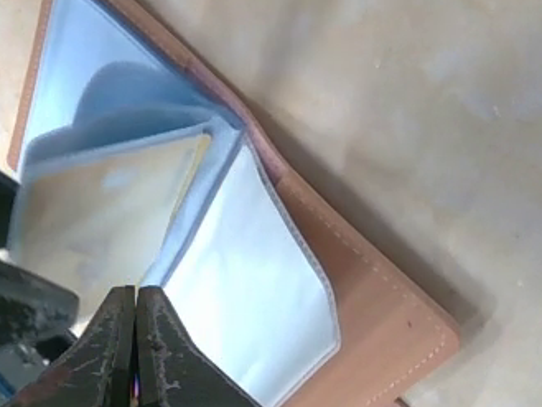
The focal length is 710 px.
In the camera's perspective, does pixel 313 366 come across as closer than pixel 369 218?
No

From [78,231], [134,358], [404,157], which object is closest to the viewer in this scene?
[134,358]

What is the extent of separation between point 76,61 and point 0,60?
0.201 feet

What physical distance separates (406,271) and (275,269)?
0.036 metres

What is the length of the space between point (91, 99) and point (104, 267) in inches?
2.12

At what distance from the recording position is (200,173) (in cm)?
20.1

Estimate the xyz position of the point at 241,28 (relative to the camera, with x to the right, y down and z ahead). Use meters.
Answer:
(-0.008, -0.045, 0.183)

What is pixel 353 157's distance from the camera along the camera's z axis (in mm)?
179

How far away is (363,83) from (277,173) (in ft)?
0.123

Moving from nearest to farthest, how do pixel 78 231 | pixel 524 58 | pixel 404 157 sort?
1. pixel 524 58
2. pixel 404 157
3. pixel 78 231

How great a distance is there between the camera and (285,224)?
19.3cm

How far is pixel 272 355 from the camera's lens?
0.696 ft

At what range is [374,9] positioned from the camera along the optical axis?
0.159 metres

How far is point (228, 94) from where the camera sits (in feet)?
0.639

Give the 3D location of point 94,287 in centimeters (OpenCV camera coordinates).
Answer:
(-5.3, 2.5, 20.9)

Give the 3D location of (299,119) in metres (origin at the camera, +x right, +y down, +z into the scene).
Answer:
(0.006, -0.021, 0.184)

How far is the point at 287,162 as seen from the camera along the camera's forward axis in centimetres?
19.2

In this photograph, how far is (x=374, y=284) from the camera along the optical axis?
187 millimetres

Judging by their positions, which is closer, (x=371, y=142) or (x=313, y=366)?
(x=371, y=142)

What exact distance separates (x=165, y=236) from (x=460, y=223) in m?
0.086

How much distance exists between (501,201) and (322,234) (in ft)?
0.158

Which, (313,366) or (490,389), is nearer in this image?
(490,389)

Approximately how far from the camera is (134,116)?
202 millimetres
